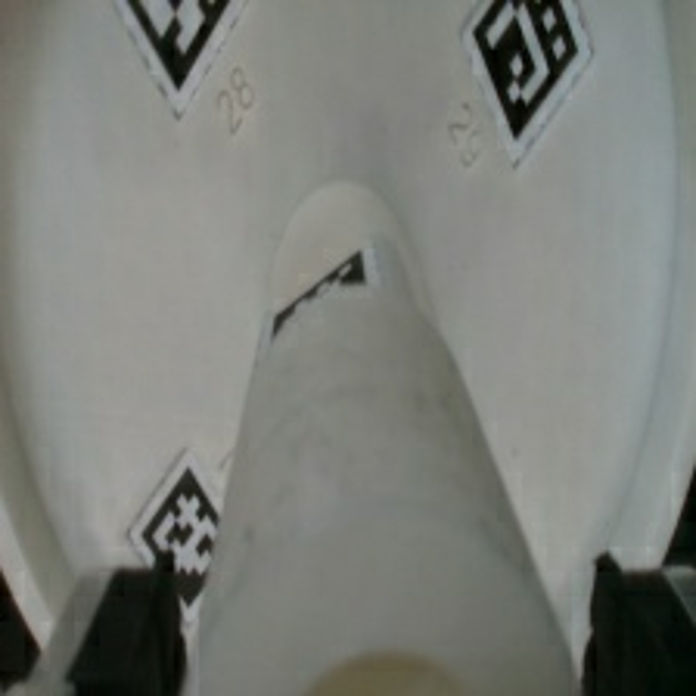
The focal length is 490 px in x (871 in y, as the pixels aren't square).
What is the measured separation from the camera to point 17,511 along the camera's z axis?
133 mm

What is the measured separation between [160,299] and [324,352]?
0.09 m

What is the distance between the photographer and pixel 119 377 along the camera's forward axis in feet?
0.45

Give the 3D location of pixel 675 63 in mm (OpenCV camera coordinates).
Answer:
(82, -40, 124)

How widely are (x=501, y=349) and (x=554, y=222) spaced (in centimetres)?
2.4

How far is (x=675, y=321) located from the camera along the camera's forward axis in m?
0.14

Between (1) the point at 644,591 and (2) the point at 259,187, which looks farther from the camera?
(2) the point at 259,187

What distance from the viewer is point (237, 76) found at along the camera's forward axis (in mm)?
124

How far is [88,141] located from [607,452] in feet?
0.51

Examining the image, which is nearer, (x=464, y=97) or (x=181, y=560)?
(x=464, y=97)

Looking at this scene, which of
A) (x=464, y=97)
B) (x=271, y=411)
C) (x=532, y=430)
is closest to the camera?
(x=271, y=411)

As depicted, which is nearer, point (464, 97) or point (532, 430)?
point (464, 97)

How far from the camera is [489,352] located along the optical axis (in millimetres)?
143

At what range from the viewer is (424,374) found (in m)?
0.06

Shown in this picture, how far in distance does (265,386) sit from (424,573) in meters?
0.03

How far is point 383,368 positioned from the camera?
0.194ft

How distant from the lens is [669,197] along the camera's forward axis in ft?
0.44

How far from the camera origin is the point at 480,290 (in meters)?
0.14

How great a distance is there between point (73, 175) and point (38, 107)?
0.01 metres

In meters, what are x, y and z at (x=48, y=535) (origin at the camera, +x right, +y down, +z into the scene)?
(-0.087, 0.031, 0.141)

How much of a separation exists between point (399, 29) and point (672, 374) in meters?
0.09

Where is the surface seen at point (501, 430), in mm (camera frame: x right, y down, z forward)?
(45, 15, 148)

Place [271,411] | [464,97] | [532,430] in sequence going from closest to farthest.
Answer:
[271,411]
[464,97]
[532,430]
